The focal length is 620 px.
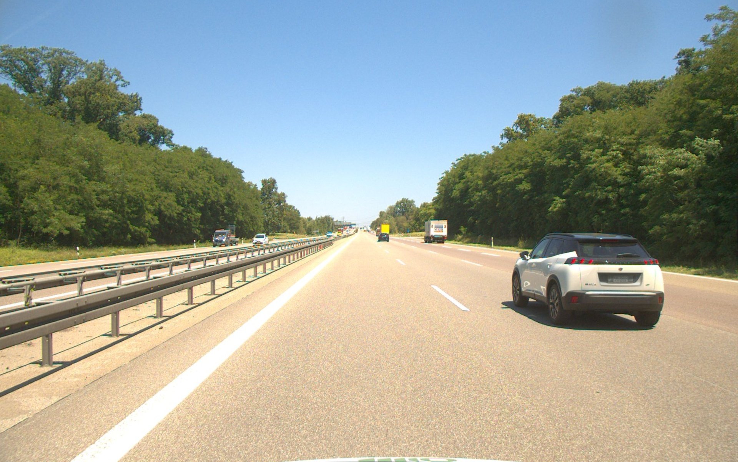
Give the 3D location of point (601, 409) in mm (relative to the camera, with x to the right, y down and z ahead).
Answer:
(2003, 1536, 5486)

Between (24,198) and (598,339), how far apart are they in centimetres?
6676

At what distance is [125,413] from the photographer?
17.3ft

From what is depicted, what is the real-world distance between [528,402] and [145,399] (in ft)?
11.6

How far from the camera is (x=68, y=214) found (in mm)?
59790

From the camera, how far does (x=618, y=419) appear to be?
5183mm

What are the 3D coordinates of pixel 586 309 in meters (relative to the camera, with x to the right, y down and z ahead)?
(3.18, 1.18, 9.33)

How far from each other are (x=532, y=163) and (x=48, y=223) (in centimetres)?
5001

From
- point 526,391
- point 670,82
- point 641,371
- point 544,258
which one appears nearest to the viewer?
point 526,391

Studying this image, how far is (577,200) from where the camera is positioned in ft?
190

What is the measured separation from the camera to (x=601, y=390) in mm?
6152

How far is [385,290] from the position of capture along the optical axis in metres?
16.4

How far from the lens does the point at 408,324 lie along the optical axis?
10.4 meters

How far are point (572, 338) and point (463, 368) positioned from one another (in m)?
2.87

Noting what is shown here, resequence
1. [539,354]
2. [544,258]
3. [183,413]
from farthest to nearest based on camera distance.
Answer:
[544,258], [539,354], [183,413]

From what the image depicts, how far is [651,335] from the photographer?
958cm

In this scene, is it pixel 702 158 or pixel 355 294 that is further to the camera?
pixel 702 158

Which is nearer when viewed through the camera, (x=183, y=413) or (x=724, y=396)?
(x=183, y=413)

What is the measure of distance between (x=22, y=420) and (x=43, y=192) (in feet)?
195

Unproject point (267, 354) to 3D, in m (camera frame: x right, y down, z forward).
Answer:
(-1.36, 1.53, 7.84)

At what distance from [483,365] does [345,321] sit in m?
4.04

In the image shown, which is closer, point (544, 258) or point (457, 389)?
point (457, 389)

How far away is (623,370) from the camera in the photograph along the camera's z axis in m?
7.12
